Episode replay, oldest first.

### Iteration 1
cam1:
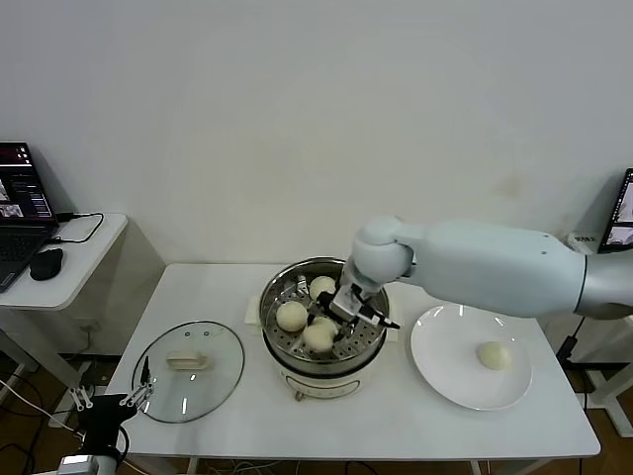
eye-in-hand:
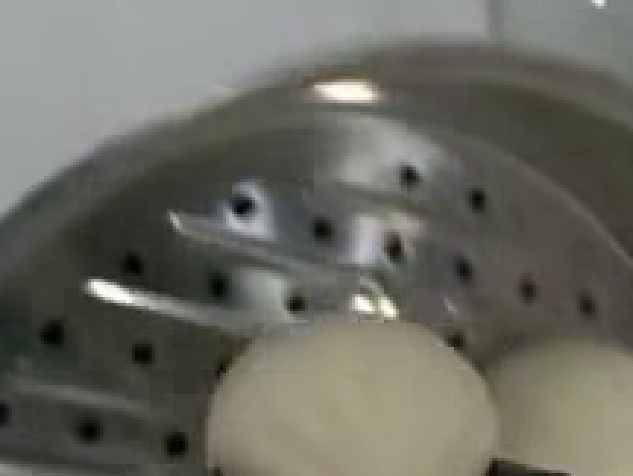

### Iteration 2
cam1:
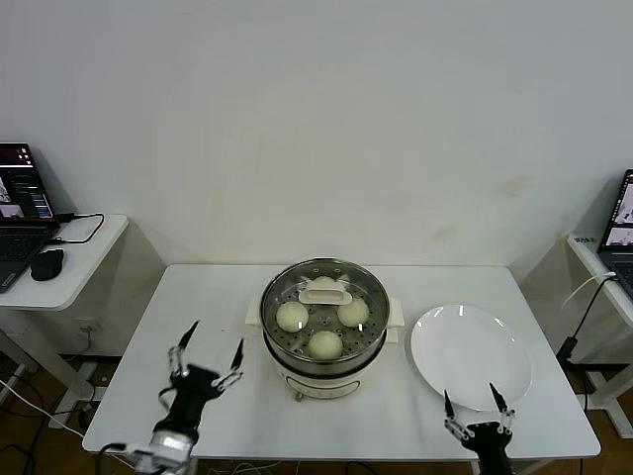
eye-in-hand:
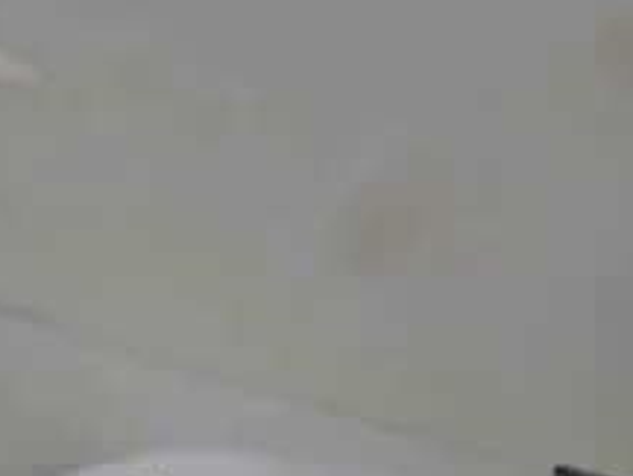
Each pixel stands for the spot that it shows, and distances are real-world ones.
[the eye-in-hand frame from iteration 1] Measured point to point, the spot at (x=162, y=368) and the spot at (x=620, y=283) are 16 cm apart.
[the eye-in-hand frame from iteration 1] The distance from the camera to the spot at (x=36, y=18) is 41 cm.
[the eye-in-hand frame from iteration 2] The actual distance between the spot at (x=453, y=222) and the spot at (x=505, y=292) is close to 7 cm.
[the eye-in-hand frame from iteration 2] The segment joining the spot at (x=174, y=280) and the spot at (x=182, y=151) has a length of 10 cm.
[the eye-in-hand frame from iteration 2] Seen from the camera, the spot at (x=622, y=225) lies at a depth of 73 cm.
